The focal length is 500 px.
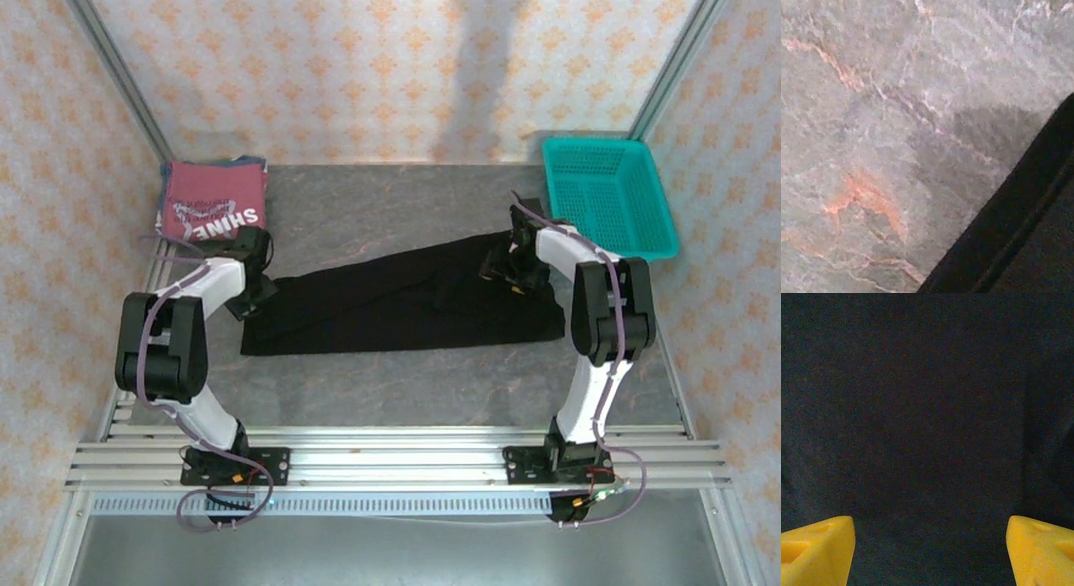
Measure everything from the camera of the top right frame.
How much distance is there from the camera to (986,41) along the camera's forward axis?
0.368 feet

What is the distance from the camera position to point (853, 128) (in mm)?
115

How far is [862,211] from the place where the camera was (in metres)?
0.114

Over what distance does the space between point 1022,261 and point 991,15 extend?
0.055 metres

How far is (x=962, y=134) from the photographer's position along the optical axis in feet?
0.367

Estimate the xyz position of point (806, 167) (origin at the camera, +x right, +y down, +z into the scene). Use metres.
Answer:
(-0.027, 0.005, 0.115)

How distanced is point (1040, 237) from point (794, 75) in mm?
66

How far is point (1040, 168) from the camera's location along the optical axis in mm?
109

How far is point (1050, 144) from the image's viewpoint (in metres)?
0.109

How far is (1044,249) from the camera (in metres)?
0.106

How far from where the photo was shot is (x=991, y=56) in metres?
0.112

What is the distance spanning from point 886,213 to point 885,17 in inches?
1.72

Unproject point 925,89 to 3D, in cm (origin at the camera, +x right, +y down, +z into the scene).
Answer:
(0.0, -1.2, 11.3)

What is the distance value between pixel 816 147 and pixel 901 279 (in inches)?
1.41

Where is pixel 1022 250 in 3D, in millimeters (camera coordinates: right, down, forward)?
(21, 23, 107)

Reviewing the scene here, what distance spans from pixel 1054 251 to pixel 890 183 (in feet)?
0.130

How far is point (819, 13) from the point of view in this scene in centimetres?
11.6
